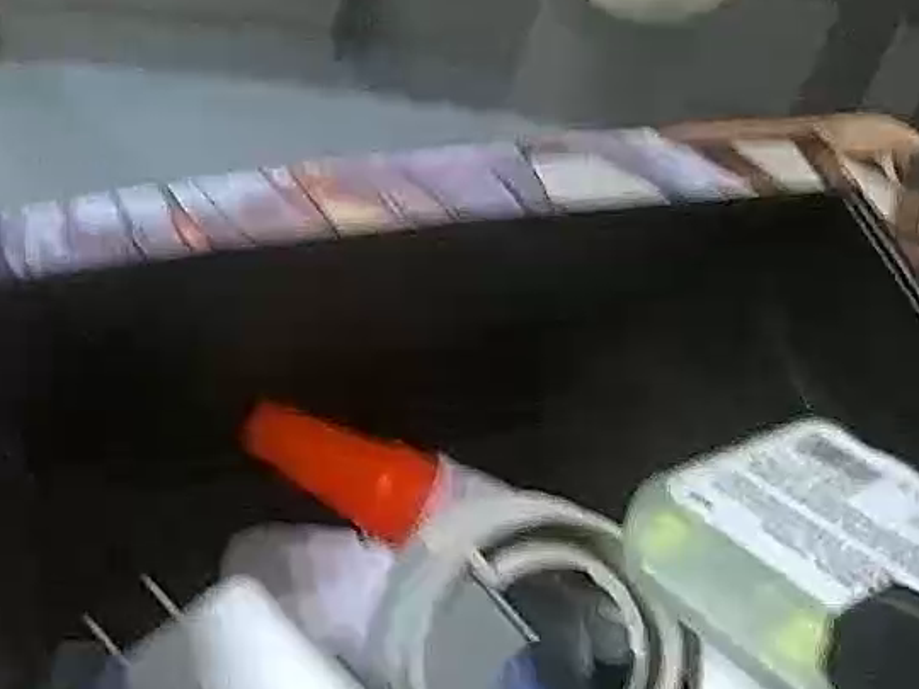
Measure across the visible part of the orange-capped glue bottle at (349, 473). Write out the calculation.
Physical span ≈ 3.9 cm
Opposite edges: (244, 427), (434, 510)
Span in the image = √((434 − 244)² + (510 − 427)²) = 207 px
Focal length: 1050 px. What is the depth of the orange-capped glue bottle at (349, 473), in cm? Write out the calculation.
Depth = focal length × physical span ÷ span in the image = 1050 × 3.9 ÷ 207 = 19.8 cm
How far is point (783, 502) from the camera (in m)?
0.144
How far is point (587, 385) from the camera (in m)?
0.216
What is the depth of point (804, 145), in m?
0.320
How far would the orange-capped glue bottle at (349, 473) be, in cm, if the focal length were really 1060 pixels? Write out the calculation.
Depth = focal length × physical span ÷ span in the image = 1060 × 3.9 ÷ 207 = 20.0 cm
